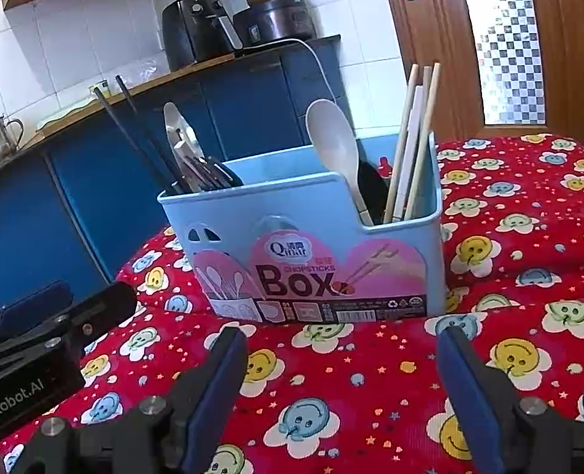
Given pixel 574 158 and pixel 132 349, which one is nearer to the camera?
pixel 132 349

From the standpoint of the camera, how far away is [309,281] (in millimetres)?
238

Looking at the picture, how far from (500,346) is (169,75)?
2.965 ft

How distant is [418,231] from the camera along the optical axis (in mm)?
201

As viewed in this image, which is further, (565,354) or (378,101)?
(378,101)

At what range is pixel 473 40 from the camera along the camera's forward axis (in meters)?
1.12

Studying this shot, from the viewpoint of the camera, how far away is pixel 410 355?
0.657 ft

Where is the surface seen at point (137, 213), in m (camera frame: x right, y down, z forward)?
(-0.369, -0.055, 0.829)

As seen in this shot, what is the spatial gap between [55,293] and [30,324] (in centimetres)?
2.8

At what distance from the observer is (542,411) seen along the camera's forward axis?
63 millimetres

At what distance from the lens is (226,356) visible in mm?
102

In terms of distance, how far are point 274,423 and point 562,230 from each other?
0.26 m

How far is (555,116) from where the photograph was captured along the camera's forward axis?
1.08 meters

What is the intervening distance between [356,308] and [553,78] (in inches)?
52.65

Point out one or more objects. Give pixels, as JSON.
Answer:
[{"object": "metal spoon", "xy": [181, 127]}]

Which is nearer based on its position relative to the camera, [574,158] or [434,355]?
[434,355]

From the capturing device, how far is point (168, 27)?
1137 mm

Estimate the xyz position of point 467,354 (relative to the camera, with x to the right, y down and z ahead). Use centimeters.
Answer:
(4.8, 3.3, 9.1)
